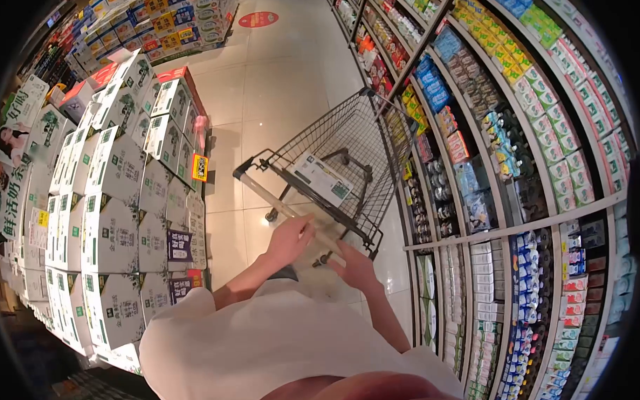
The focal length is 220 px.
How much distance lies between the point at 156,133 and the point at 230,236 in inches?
34.12

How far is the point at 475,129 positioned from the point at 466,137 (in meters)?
0.129

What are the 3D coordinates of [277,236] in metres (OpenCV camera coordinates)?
(-0.105, 0.089, 0.518)

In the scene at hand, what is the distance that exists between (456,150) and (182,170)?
1.567 meters

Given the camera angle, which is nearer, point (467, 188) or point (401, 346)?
point (401, 346)

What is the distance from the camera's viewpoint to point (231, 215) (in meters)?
1.471

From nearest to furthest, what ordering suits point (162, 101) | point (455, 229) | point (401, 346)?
point (401, 346) < point (162, 101) < point (455, 229)

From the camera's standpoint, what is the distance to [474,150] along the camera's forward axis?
2.984 feet

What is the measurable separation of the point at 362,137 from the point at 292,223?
0.875 metres

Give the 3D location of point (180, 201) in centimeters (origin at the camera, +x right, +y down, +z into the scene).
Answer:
(-78.6, 0.1, 104.3)

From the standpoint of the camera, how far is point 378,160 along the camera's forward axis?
120.3 cm

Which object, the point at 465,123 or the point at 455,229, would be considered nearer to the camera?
the point at 465,123

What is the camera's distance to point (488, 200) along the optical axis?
0.822m

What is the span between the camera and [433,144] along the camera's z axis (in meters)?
1.251

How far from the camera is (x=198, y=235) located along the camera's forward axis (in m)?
1.241

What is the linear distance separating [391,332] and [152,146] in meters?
1.213

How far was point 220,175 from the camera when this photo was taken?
1512 millimetres

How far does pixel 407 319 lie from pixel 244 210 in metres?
1.527

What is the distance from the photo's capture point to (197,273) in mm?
1087

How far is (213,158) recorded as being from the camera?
153.4cm

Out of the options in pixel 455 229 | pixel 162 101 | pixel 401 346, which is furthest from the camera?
pixel 455 229

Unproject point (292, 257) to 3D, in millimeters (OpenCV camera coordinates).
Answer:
(-62, 134, 485)
